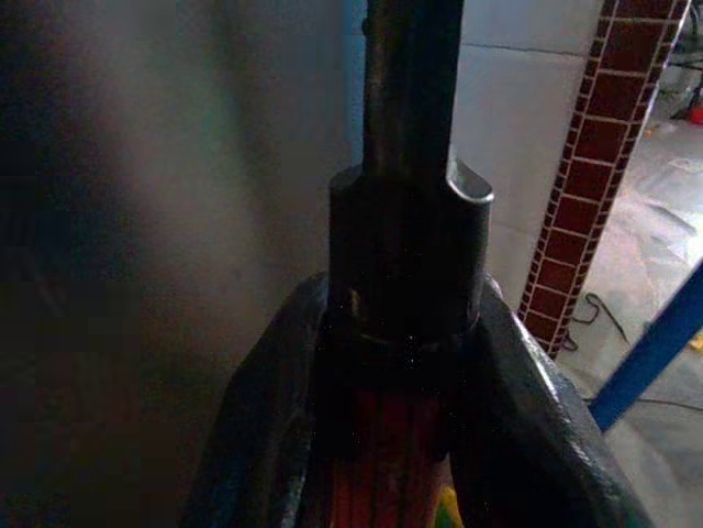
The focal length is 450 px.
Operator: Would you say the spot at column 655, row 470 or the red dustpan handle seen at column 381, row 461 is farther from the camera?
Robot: The spot at column 655, row 470 lies farther out.
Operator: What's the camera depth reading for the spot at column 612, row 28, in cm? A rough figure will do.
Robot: Somewhere near 48cm.
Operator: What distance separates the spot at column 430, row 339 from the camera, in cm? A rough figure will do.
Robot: Its depth is about 6cm.
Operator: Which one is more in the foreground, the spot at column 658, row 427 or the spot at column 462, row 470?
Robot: The spot at column 462, row 470 is closest.
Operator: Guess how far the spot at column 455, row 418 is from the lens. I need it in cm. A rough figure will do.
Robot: Depth: 7cm.
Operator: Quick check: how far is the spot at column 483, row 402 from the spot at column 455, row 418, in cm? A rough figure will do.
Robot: Roughly 1cm in a straight line.
